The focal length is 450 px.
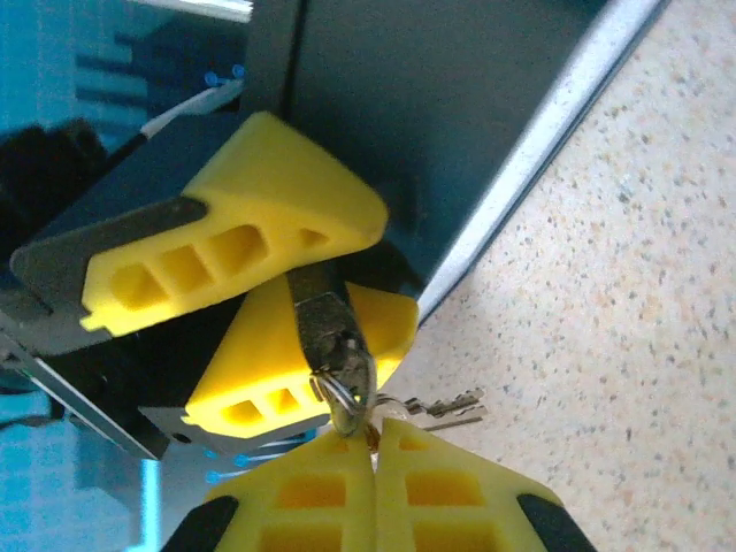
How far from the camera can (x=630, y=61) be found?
0.173 metres

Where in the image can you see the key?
(452, 406)

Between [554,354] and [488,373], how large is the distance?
0.054 meters

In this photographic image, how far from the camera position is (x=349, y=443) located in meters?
0.081

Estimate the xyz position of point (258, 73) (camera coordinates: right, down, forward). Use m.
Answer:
(-0.026, -0.049, 0.106)

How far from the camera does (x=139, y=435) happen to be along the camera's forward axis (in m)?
0.125

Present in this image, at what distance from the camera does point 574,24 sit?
0.255 feet

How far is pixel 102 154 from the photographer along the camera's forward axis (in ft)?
0.413

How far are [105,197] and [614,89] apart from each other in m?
0.186

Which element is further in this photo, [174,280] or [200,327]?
[200,327]

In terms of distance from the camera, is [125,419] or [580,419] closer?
[125,419]

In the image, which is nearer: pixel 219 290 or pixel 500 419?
pixel 219 290

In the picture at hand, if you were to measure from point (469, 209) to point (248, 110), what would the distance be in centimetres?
6.0

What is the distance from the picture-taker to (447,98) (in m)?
0.090

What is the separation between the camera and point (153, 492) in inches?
24.04

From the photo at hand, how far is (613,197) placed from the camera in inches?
7.08

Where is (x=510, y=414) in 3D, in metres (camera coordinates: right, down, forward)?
(0.074, 0.071, 0.238)

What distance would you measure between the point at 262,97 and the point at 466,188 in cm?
5.3
